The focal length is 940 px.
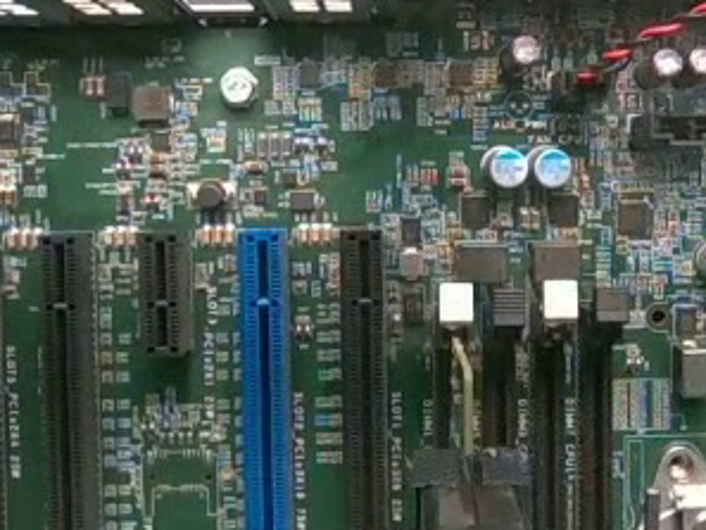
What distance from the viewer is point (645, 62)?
18.7cm

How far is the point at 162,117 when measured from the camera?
0.196 m

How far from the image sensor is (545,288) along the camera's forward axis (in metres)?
0.180

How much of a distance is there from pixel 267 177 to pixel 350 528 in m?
0.076

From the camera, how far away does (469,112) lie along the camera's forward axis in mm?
195

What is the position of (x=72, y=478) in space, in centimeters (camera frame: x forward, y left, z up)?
(20.3, 5.9, -4.5)

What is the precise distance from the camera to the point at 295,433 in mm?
203

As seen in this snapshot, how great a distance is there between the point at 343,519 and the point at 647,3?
12.6 centimetres

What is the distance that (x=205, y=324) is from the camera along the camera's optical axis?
201mm

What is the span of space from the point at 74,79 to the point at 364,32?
0.062 meters

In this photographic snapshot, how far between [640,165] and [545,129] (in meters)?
0.022

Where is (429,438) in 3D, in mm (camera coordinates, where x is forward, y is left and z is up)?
(202, -16, -37)

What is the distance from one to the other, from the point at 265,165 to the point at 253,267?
2.2cm

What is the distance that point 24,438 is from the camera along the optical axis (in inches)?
8.06

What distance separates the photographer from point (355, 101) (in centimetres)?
19.6

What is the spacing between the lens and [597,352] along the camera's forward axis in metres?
0.196

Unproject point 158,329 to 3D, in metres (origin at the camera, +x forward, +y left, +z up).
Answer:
(0.192, 0.039, -0.013)

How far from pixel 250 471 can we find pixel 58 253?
0.060m
